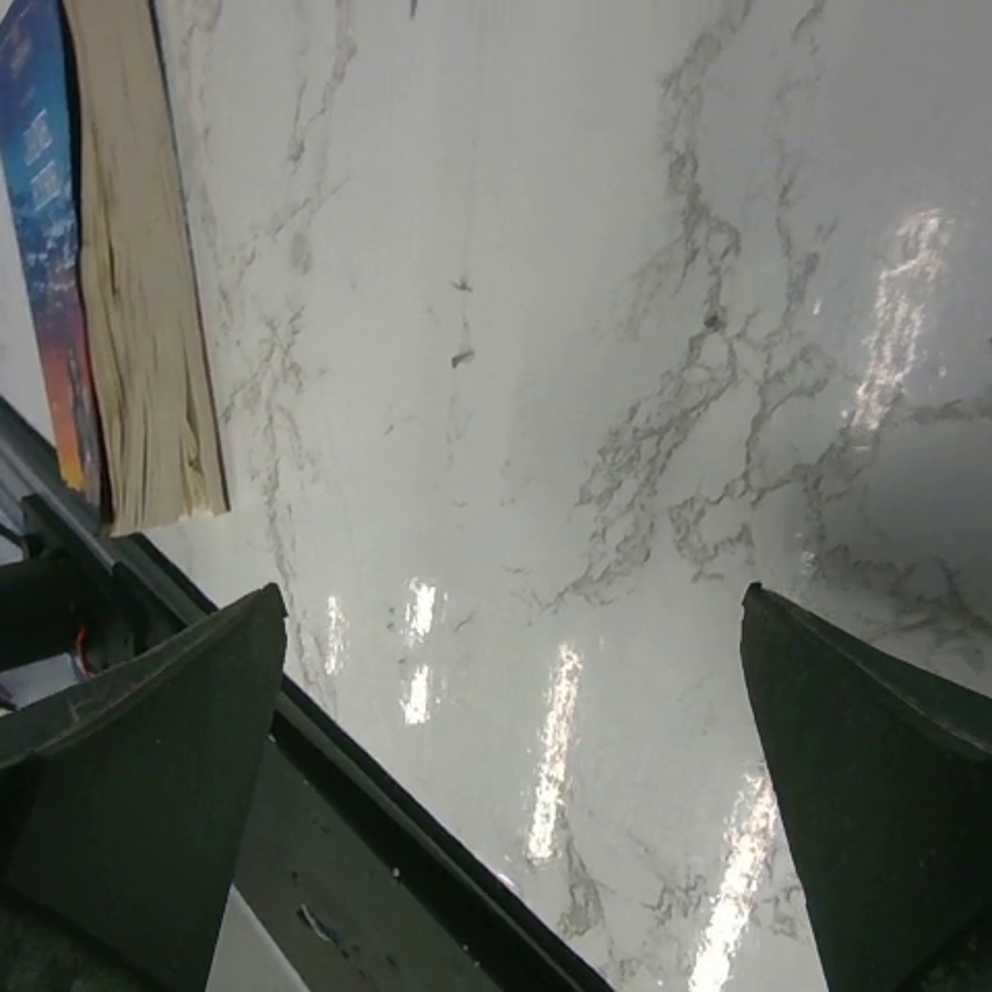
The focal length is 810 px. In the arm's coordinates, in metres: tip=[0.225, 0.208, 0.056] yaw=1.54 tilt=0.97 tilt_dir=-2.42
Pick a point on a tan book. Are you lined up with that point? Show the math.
Tan book: pixel (137, 267)
Where the gripper would land if lowered straight down: (654, 558)
Error right in the picture ≈ -0.223 m
Error up in the picture ≈ 0.072 m
Picture right, in the arm's axes = (cos(yaw), sin(yaw)) = (cos(1.54), sin(1.54)) = (0.031, 1.000)
Picture up, in the arm's axes = (-sin(yaw), cos(yaw)) = (-1.000, 0.031)
Move = error right * picture right + error up * picture up = -0.223 * (0.031, 1.000) + 0.072 * (-1.000, 0.031) = (-0.079, -0.221) m
Target = tip + move = (0.225, 0.208) + (-0.079, -0.221) = (0.146, -0.013) m
Length of the move = sqrt((-0.079)^2 + (-0.221)^2) = 0.235 m
Lined up (within 0.02 m)? 0.235 >= 0.02, so no
